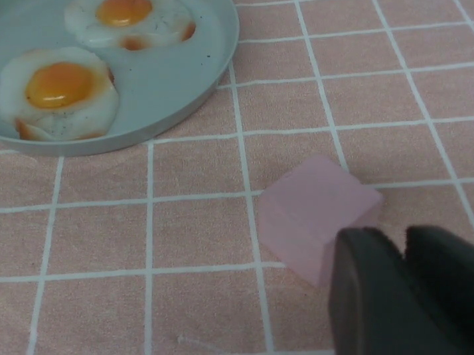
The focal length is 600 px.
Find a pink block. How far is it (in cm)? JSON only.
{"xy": [311, 210], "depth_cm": 23.7}
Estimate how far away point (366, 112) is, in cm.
31.9
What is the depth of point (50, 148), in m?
0.309
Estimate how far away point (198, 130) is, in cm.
32.3
